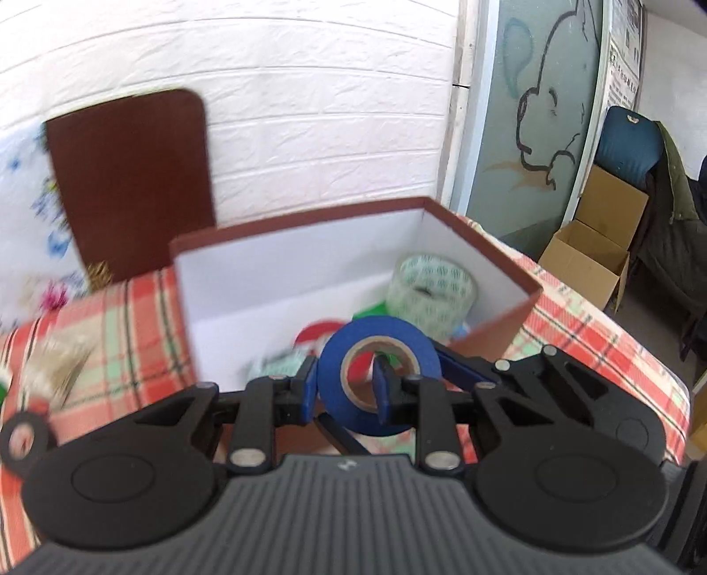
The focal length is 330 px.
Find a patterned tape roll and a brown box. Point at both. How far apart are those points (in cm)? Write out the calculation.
Patterned tape roll: pixel (435, 304), depth ≈ 29.2 cm
Brown box: pixel (607, 236), depth ≈ 110.8 cm
Difference in the image plane ≈ 111.0 cm
Depth difference = 110.8 - 29.2 = 81.6 cm
Distance = √(difference in the image plane² + depth difference²) = √(111.0² + 81.6²) = 137.8 cm
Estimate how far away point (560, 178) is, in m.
1.032
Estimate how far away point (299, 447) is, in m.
0.204
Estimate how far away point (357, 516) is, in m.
0.047
